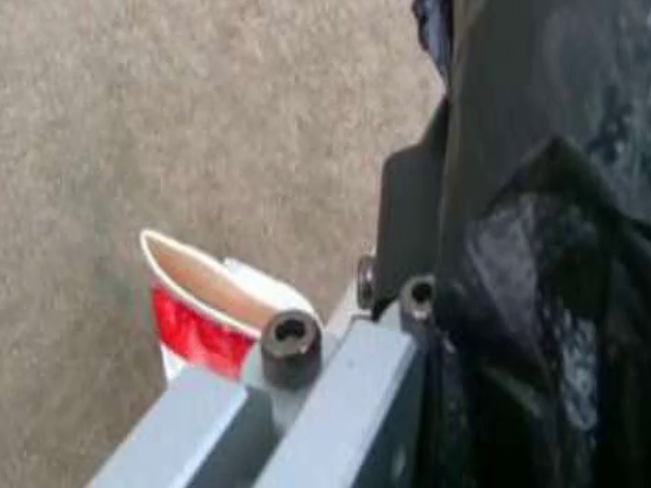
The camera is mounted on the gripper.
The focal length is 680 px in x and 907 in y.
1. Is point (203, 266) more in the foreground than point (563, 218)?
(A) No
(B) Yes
(A)
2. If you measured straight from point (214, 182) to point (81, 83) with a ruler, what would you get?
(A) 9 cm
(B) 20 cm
(A)
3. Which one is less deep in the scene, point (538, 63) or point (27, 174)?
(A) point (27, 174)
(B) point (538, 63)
(B)
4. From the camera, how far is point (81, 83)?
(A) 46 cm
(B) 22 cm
(A)
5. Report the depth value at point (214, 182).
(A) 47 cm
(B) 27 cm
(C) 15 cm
(A)
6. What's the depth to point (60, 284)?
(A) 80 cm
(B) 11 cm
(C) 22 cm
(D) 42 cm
(D)
